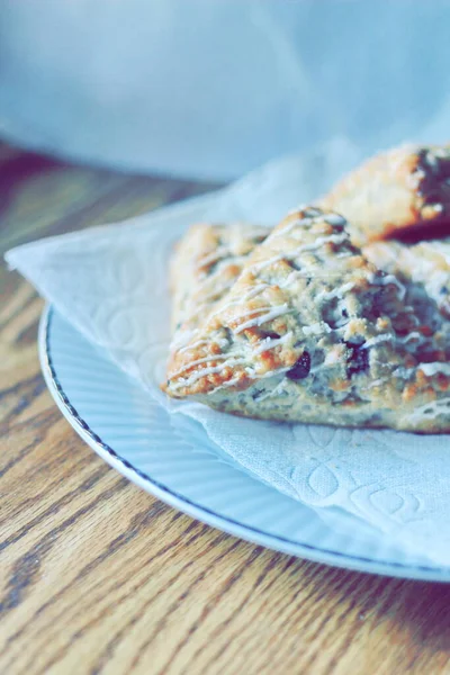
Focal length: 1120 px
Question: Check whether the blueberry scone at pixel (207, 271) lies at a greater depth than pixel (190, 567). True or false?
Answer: true

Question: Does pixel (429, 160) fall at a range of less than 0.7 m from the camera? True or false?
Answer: true

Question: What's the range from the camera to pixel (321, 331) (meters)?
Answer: around 0.316 m

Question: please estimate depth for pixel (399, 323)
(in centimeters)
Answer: around 32.3 cm

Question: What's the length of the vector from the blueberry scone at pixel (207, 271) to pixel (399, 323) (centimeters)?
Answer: around 6.7 cm

